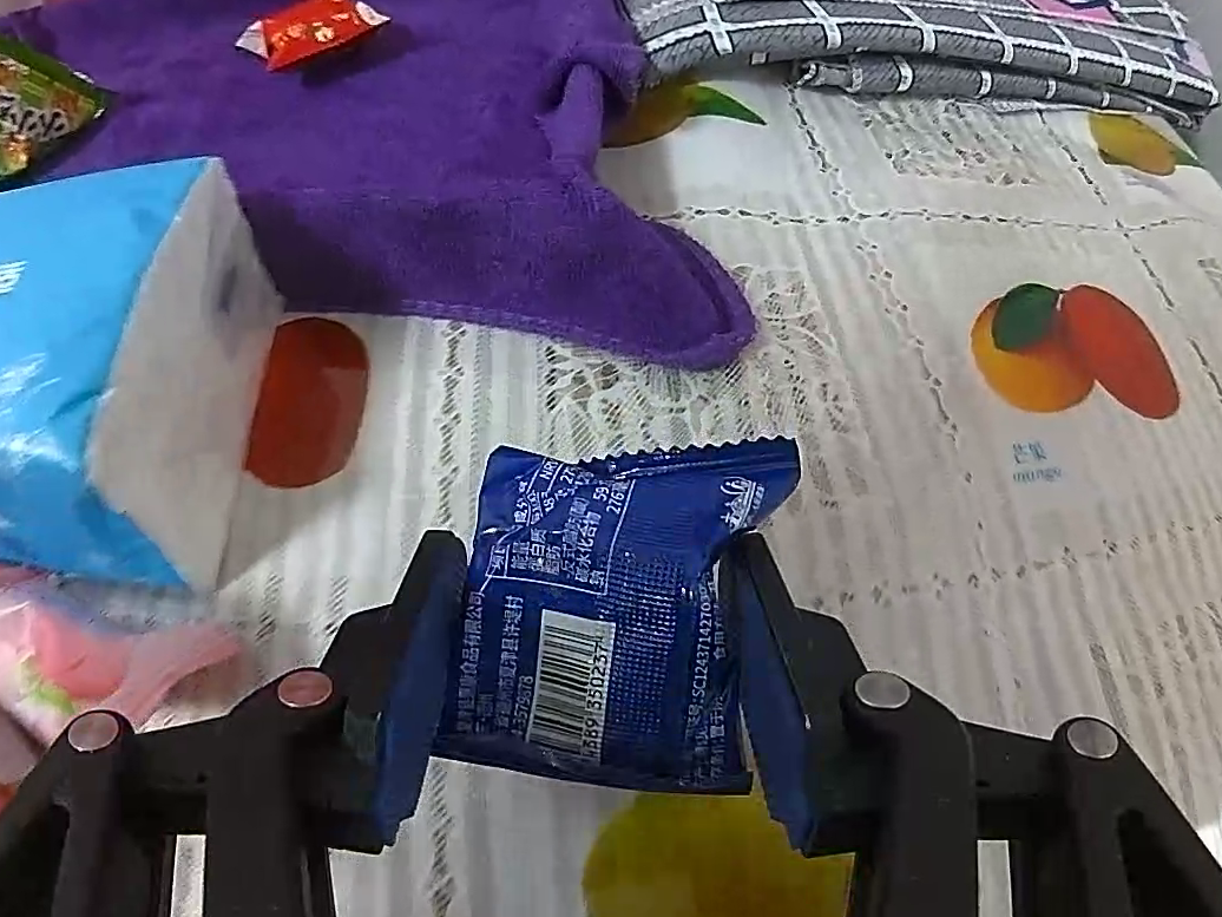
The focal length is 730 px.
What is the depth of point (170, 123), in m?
0.26
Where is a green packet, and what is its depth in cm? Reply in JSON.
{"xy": [32, 104], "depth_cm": 22.4}
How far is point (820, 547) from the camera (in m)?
0.15
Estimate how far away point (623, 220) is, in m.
0.17
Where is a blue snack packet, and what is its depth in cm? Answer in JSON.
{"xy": [595, 668], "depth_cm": 9.8}
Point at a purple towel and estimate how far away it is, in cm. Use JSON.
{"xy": [432, 200], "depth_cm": 16.9}
